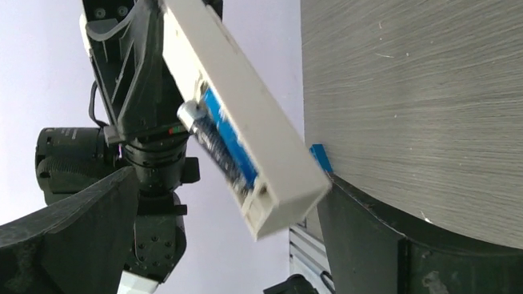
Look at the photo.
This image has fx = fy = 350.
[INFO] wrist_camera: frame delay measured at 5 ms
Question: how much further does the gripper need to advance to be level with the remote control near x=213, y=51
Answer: Roughly 3.1 cm.

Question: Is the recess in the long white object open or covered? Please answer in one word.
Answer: Open

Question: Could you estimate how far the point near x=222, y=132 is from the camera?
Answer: 12.4 cm or so.

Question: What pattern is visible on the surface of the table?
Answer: The table has a streaked, wood-grain pattern.

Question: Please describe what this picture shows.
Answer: A long white object with a silver and black cylinder and a blue item in its recess appears in front of a black robotic arm, above a greyish-brown tabletop beside a white surface.

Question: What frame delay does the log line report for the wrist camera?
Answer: The log line reports a frame delay of 5 ms.

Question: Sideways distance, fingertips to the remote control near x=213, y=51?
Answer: About 0.5 cm left, I think.

